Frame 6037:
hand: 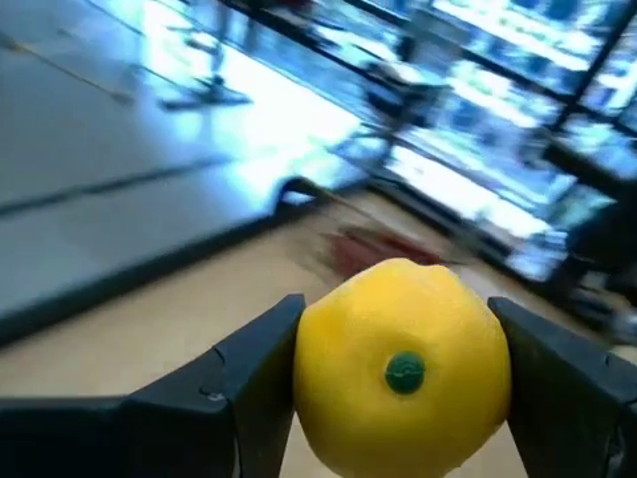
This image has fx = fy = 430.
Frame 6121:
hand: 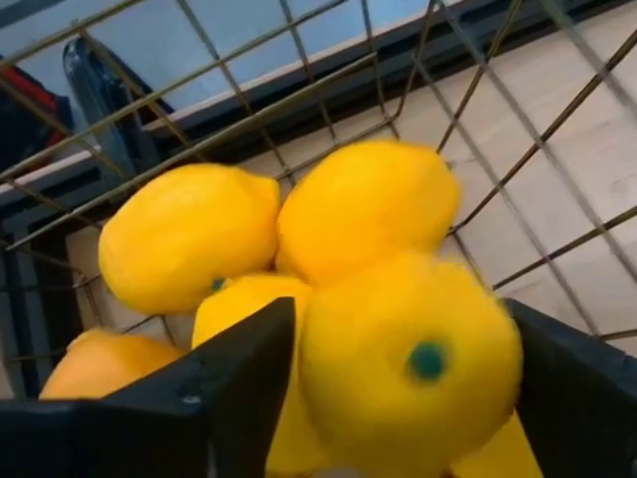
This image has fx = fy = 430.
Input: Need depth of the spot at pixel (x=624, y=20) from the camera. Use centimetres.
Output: 18.5 cm
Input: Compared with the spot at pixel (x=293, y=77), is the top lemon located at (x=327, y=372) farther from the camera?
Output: no
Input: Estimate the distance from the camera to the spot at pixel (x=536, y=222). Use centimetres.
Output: 17.6 cm
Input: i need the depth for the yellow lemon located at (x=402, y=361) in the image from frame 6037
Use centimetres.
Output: 7.8 cm
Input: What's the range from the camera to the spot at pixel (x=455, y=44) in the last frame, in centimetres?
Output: 18.8 cm
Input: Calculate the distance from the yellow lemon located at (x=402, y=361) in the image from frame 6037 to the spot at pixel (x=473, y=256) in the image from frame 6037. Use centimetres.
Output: 65.6 cm
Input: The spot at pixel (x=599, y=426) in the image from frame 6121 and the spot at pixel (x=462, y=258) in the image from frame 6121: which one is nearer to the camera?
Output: the spot at pixel (x=599, y=426) in the image from frame 6121
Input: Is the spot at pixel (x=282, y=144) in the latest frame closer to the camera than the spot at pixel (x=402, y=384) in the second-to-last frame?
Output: no
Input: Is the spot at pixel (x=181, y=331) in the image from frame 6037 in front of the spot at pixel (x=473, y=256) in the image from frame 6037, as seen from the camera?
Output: yes
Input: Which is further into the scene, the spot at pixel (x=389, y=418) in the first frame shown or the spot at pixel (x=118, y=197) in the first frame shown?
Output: the spot at pixel (x=118, y=197) in the first frame shown
